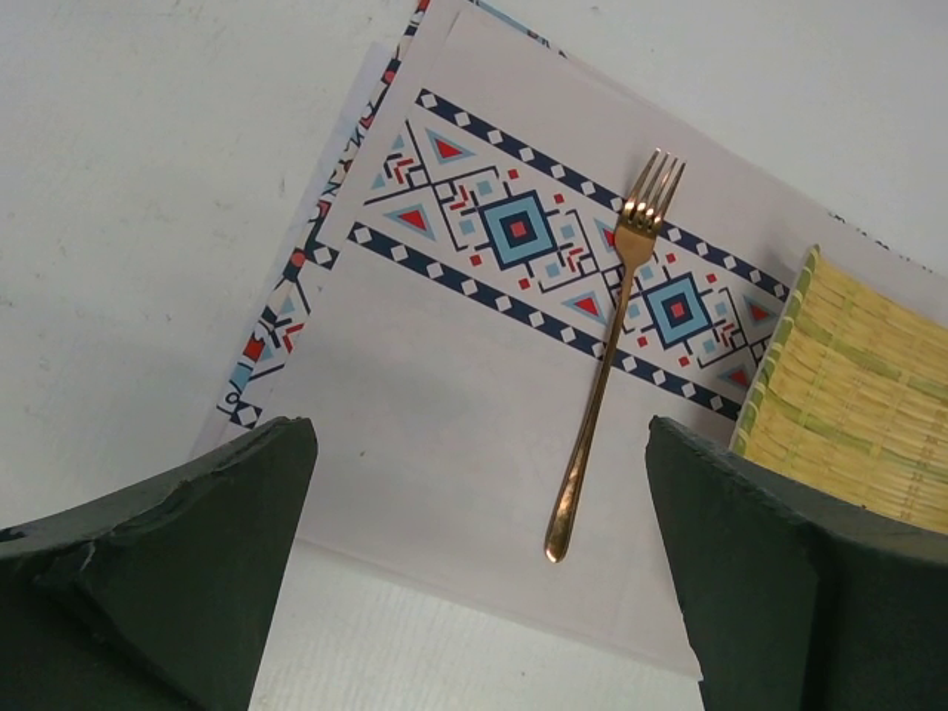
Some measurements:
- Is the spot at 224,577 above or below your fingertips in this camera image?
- In the camera image, the spot at 224,577 is below the fingertips.
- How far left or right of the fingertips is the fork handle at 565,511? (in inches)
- 1.7 in to the right, roughly.
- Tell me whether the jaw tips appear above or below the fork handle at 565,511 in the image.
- In the image, the jaw tips are above the fork handle at 565,511.
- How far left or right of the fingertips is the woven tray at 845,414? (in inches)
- 8.0 in to the right, roughly.
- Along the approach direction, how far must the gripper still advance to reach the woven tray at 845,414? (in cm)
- Close to 10.2 cm.
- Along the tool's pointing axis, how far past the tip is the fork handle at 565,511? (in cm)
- The fork handle at 565,511 is 4.2 cm ahead.
